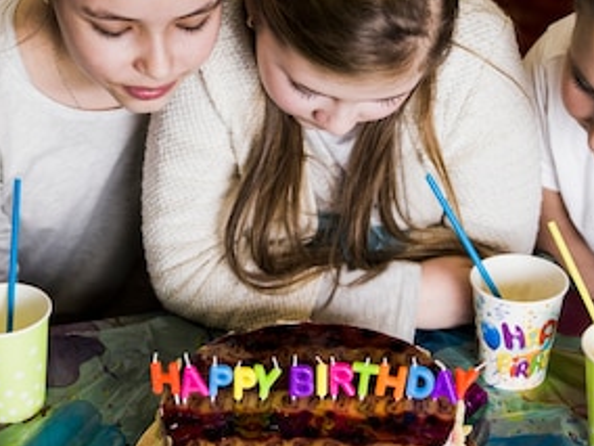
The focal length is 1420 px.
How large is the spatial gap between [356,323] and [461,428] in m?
0.30

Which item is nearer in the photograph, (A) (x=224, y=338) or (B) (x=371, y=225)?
(A) (x=224, y=338)

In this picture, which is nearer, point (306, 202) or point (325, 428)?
point (325, 428)

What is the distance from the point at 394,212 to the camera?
1804mm

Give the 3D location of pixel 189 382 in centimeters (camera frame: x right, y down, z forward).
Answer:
(-10, 15, 137)

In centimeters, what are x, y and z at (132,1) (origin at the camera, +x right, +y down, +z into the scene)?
(-19, -25, 160)

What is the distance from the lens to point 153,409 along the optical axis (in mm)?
1488

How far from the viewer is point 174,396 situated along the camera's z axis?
4.52 ft

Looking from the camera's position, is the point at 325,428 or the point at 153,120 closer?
the point at 325,428

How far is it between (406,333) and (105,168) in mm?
538

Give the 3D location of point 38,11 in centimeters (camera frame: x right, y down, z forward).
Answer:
(-34, -27, 183)

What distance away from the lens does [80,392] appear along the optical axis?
1.51 m

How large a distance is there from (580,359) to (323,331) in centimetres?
30

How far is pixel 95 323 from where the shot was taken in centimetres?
165

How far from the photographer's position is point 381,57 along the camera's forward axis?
1.58 metres

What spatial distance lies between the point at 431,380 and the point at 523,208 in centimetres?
45

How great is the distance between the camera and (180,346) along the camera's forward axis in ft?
5.26

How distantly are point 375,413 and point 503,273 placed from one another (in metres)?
0.31

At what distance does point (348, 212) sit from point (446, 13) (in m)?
0.29

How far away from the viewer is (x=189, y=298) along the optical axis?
5.42 feet

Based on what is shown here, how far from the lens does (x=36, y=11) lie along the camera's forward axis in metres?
1.83
